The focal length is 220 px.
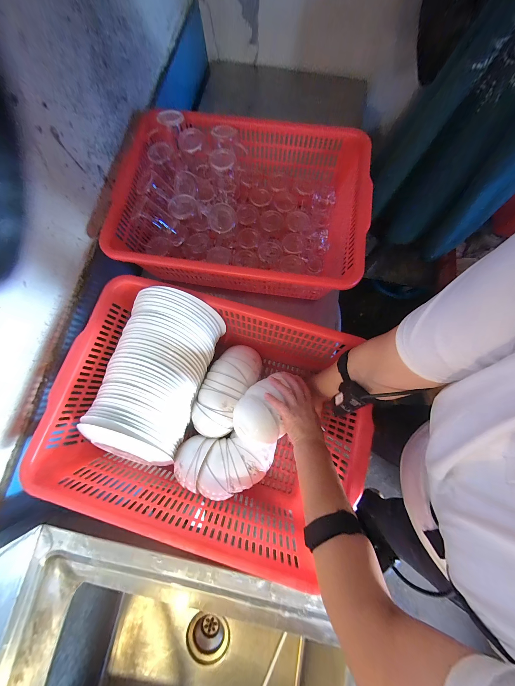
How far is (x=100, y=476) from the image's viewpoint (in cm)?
45.3

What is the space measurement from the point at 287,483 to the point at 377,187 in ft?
3.085

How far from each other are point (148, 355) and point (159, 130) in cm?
58.8

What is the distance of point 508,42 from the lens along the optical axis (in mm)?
442

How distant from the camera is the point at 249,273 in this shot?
0.473 meters

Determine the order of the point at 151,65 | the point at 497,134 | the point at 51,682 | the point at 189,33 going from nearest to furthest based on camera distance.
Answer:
1. the point at 51,682
2. the point at 497,134
3. the point at 151,65
4. the point at 189,33

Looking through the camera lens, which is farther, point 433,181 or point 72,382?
point 433,181

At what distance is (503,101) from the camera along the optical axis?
1.597ft

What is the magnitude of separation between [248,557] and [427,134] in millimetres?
1060

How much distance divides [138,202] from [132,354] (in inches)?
15.16

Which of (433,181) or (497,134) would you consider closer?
(497,134)

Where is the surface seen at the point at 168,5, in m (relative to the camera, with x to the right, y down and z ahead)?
(-0.269, -1.023, 0.673)

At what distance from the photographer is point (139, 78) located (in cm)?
60.9

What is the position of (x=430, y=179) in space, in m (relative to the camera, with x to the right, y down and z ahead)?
(0.525, -0.496, 0.673)

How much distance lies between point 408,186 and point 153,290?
2.769ft

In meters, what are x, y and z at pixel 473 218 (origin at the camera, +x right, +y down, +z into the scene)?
(0.652, -0.376, 0.670)

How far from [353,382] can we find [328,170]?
2.077 ft

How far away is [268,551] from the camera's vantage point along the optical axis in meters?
0.390

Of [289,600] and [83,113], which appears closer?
[289,600]

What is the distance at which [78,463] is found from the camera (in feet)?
1.535

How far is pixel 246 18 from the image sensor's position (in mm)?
818

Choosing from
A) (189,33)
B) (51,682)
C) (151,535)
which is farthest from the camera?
(189,33)

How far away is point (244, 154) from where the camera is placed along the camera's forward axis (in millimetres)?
597
